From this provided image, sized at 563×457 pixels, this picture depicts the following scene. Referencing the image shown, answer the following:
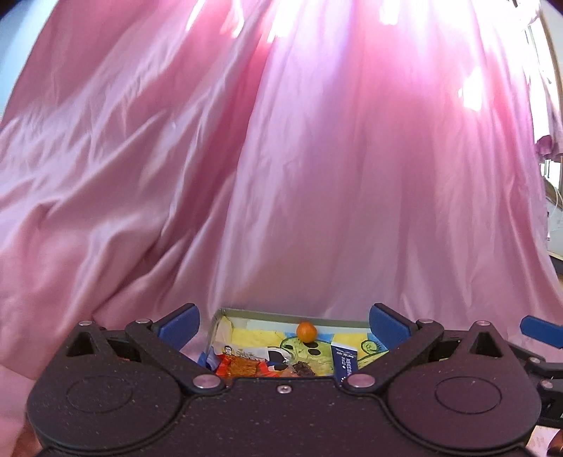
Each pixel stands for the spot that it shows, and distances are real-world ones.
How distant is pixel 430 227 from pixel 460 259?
4.12 inches

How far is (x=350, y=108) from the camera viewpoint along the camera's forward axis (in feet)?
1.226

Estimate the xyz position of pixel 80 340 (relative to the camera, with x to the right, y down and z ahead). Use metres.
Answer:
(-0.075, 0.036, 0.070)

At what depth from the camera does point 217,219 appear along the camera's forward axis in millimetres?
406

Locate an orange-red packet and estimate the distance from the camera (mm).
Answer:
(243, 366), 302 mm

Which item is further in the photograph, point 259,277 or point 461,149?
point 461,149

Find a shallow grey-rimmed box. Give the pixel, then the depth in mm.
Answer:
(267, 314), 416 mm

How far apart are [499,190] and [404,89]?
294mm

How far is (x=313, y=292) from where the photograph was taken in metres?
0.438

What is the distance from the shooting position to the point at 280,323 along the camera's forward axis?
422 millimetres

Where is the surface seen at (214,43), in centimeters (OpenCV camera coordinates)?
(-13.2, -37.4, 37.6)

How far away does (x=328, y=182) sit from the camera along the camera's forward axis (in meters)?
0.387

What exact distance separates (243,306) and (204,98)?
0.367m

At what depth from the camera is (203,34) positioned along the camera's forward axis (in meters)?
0.354

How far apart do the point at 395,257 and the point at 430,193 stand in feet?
0.572

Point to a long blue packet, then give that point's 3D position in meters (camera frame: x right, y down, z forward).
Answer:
(345, 362), at (0.084, 0.165, 0.331)

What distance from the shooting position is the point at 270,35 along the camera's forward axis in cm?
35.5

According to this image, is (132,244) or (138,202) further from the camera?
(138,202)

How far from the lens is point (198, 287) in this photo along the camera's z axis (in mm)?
400

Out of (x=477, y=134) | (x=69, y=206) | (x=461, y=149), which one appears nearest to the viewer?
(x=69, y=206)
